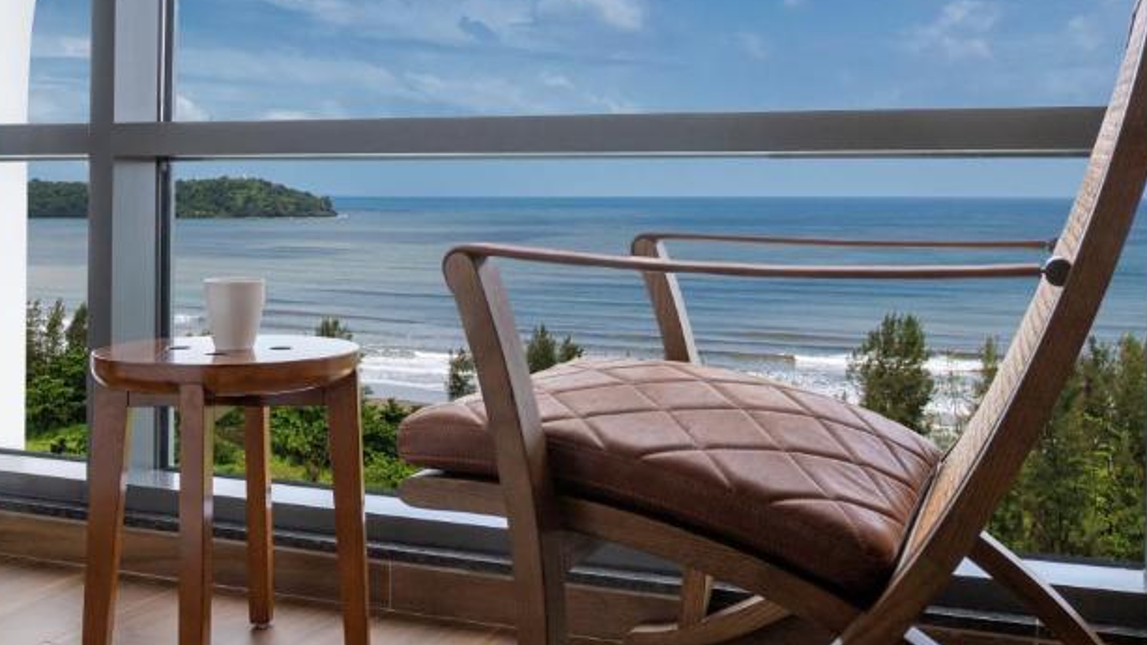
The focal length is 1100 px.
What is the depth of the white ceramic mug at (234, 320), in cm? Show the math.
Endpoints: (234, 277), (234, 355)
True span ≈ 11.7 cm
Apparent span = 355 − 277 = 78 px
Distance = focal length × true span ÷ apparent span = 1100 × 11.7 ÷ 78 = 165.0 cm
